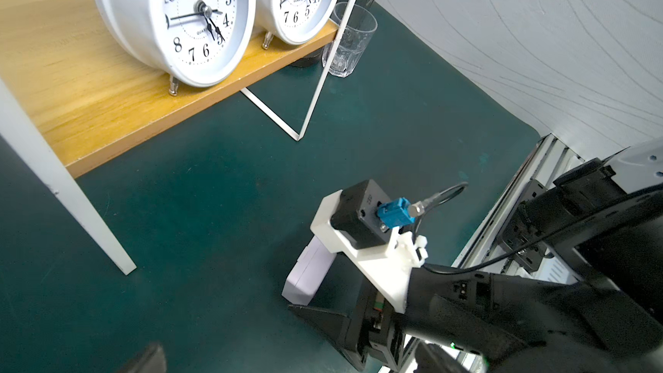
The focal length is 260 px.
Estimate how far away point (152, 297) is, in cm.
26.4
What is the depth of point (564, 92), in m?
0.564
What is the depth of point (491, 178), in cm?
48.9
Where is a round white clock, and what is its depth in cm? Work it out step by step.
Pixel: (184, 30)
Endpoints: (118, 42), (248, 42)
Apparent size = 248 - 118 = 130 px
Real size: about 7.8 cm
Depth = focal length * real size / apparent size = 260 * 7.8 / 130 = 15.6 cm
